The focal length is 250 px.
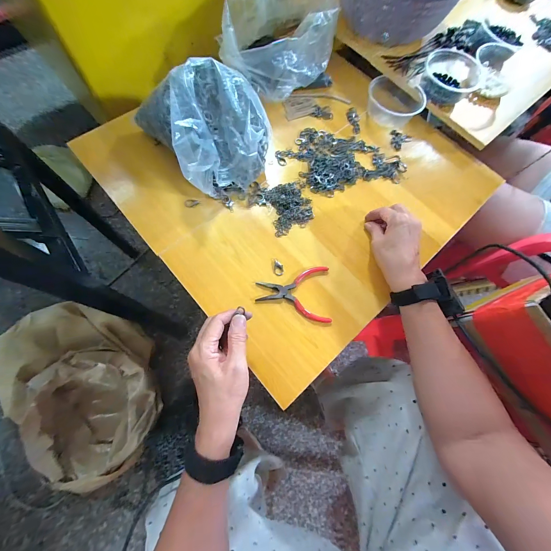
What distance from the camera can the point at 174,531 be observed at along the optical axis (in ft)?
0.834

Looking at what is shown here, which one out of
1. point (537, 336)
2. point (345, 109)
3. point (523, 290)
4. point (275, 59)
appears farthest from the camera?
point (345, 109)

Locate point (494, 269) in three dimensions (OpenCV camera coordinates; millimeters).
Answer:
(539, -15, 620)

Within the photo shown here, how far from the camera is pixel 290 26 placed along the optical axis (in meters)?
0.518

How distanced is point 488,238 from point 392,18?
0.517m

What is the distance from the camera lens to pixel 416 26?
20.88 inches

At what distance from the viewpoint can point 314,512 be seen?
707 mm

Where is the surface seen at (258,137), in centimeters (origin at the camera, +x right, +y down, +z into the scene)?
(-2.7, -21.8, 39.6)

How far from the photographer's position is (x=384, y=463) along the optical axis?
40.7cm

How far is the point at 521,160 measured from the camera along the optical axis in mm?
629

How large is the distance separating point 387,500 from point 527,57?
101.5cm

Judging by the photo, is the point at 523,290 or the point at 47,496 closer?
the point at 523,290

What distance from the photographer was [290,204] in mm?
432

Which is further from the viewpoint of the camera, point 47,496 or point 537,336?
point 47,496

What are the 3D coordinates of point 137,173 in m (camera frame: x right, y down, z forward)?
(-0.243, -0.179, 0.441)

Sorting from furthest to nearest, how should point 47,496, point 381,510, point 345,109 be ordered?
point 47,496
point 345,109
point 381,510

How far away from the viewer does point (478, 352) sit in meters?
0.337

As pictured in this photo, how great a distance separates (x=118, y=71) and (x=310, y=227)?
20.60 inches

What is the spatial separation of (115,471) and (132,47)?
39.73 inches

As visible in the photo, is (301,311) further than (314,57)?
No

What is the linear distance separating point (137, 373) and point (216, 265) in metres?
0.501

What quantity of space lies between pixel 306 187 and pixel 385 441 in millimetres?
448

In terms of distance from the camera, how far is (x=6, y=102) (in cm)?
108.7
